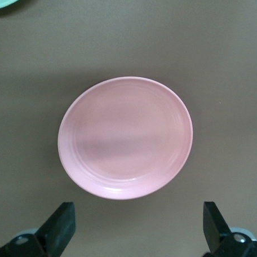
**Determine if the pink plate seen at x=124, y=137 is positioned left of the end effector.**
yes

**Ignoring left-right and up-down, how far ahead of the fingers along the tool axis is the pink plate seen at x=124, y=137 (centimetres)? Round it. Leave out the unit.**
18

